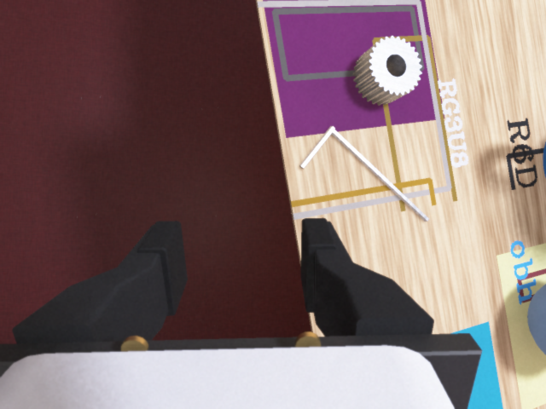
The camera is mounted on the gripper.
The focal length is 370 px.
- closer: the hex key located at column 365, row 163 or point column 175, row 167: the hex key located at column 365, row 163
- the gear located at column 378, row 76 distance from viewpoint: 0.19 meters
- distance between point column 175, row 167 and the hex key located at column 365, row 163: 0.68 meters
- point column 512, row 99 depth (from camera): 0.24 meters
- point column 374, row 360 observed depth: 0.06 meters
